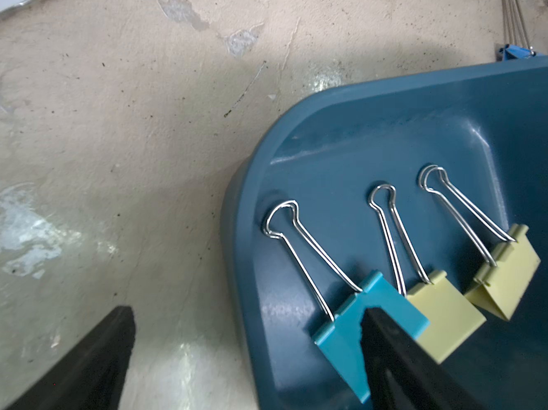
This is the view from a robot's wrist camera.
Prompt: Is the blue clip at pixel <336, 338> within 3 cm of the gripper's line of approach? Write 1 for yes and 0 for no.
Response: 0

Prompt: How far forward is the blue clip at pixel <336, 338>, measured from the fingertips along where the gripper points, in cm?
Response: Approximately 2.7 cm.

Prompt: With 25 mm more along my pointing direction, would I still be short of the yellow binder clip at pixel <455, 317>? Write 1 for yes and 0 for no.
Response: 1

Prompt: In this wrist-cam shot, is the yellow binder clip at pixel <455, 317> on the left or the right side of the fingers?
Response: The answer is right.

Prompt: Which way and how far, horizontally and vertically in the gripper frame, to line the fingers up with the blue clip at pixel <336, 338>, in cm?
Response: Aligning the claw with the blue clip at pixel <336, 338> in the gripper frame takes 4.2 cm right and 5.2 cm down.

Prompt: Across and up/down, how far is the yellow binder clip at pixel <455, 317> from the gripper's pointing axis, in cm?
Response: It's 11.9 cm right and 6.2 cm down in the gripper's frame.

